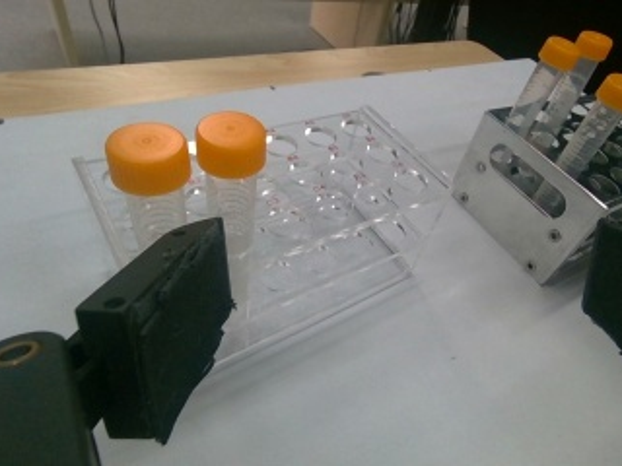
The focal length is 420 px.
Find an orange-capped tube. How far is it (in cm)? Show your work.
Pixel: (146, 150)
Edges: (122, 192), (189, 165)
Apparent size = √((189 - 122)² + (192 - 165)²) = 72 px
True size ≈ 1.9 cm
Distance from the camera = focal length · true size / apparent size = 420 · 1.9 / 72 = 11.1 cm
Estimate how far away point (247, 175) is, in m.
0.129
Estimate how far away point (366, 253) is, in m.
0.228
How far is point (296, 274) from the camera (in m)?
0.196
